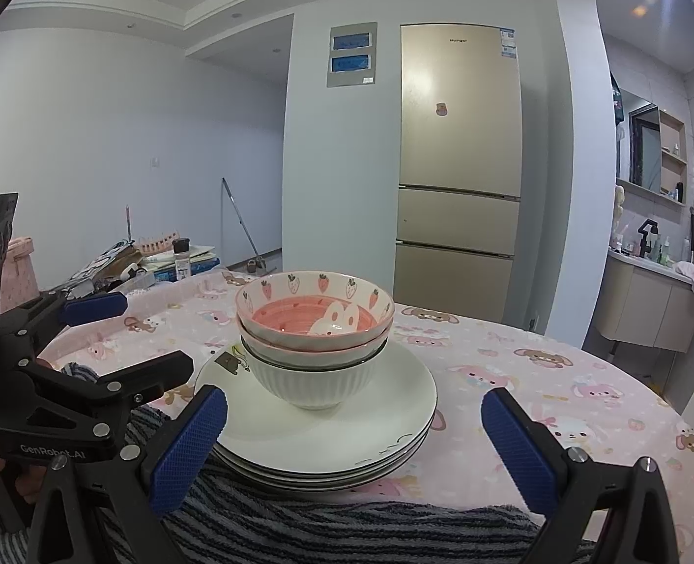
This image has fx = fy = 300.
For this image, is the spot at x=370, y=301 less than 0.5 m away from the camera? Answer yes or no.
=> Yes
Please tell me the depth of the spot at x=156, y=253 as seen from the camera. Answer in a sentence.
=> The distance between the lens and the spot at x=156, y=253 is 0.624 m.
What's the distance to the spot at x=554, y=93 from the camera position? Answer in a sentence.
=> Measured from the camera, the spot at x=554, y=93 is 1.102 m away.
Is the gap between the camera and the spot at x=142, y=439 smaller than 0.11 m? Answer yes or no.
=> No
Along the viewing direction, how far away is the spot at x=455, y=110? Answer in a sentence.
=> From the lens, the spot at x=455, y=110 is about 1.054 m away.
i need the depth for the spot at x=219, y=327
Answer in a sentence.
=> Relative to the camera, the spot at x=219, y=327 sits at a depth of 0.432 m.
What is the distance between the camera and the spot at x=208, y=131? Answer in a sentence.
=> Relative to the camera, the spot at x=208, y=131 sits at a depth of 2.604 m.
What is the direct line distance between the spot at x=455, y=110 and the spot at x=370, y=301? Answer in a sentence.
=> As the crow flies, the spot at x=455, y=110 to the spot at x=370, y=301 is 1.163 m.
